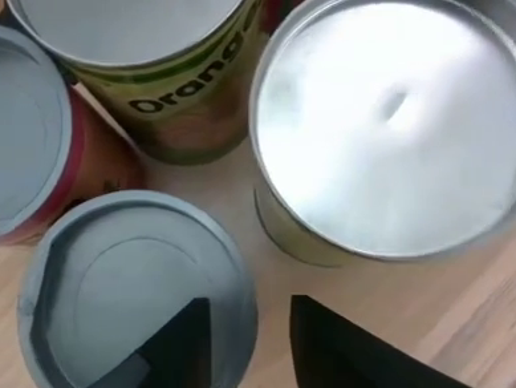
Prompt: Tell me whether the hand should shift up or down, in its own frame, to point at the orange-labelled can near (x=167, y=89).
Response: The gripper should go up.

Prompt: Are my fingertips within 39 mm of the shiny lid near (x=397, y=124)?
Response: Nope

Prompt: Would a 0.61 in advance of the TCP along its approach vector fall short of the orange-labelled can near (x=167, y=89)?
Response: Yep

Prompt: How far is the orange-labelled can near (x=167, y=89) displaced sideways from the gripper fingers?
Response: Probably 22 mm to the left.

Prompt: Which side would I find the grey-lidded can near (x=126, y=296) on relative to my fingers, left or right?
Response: Confirmed: left.

